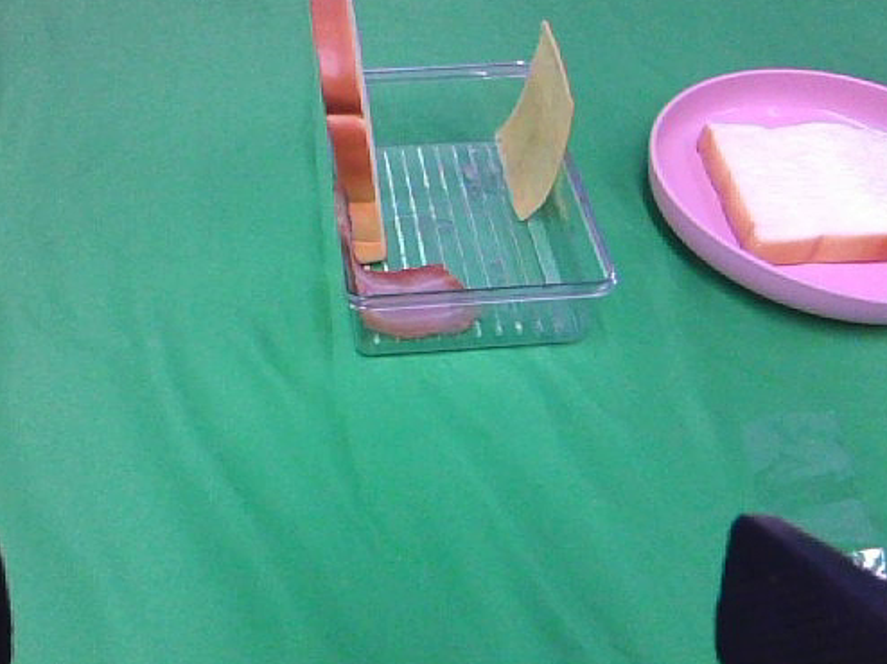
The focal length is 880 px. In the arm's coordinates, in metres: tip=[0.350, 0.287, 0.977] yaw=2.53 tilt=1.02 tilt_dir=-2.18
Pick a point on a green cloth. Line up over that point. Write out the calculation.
Green cloth: pixel (327, 582)
Spot straight below the gripper: below the image
Offset right in the image ≈ -0.009 m
Offset up in the image ≈ 0.106 m
Image right, in the arm's axes = (cos(yaw), sin(yaw)) = (cos(2.53), sin(2.53)) = (-0.819, 0.574)
Image up, in the arm's axes = (-sin(yaw), cos(yaw)) = (-0.574, -0.819)
Move = offset right · image right + offset up · image up = -0.009 · (-0.819, 0.574) + 0.106 · (-0.574, -0.819) = (-0.053, -0.092) m
Goal = tip + move = (0.350, 0.287) + (-0.053, -0.092) = (0.297, 0.195) m
Length of the move = √((-0.053)² + (-0.092)²) = 0.106 m
Lined up before moving (within 0.02 m)? 0.106 ≥ 0.02, so no
